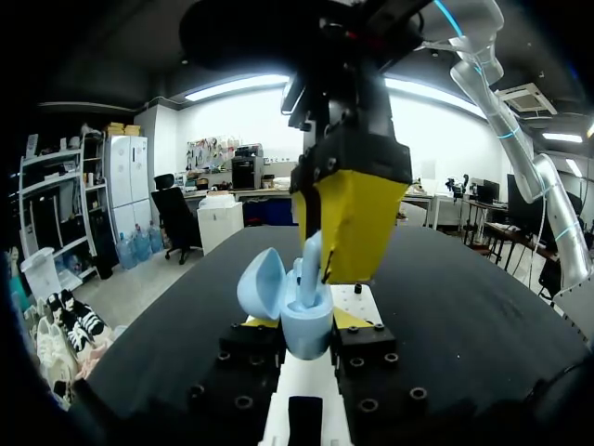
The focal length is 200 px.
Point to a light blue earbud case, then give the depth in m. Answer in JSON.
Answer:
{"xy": [307, 325], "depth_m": 0.081}

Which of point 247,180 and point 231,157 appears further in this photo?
point 231,157

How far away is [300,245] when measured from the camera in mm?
472

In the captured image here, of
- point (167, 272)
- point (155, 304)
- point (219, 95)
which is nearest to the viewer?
point (155, 304)

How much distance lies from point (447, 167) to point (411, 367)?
3682mm

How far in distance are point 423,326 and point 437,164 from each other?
9.614 feet

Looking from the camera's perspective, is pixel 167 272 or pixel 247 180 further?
pixel 247 180

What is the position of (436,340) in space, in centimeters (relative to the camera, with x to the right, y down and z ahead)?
(14.6, 12.4, 16.7)

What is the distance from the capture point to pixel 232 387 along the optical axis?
0.048 meters

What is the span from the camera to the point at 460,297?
0.769ft

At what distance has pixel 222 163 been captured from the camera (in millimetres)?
2936

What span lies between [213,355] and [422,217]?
2.996 meters

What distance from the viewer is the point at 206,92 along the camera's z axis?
220.0 centimetres

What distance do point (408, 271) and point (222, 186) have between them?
3157 millimetres

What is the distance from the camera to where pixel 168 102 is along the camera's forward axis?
7.549 ft

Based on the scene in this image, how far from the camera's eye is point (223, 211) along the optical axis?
1.956 m

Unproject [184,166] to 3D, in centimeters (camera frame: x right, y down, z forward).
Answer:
(-237.2, -126.1, 296.8)

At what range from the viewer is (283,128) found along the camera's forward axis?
2783 mm
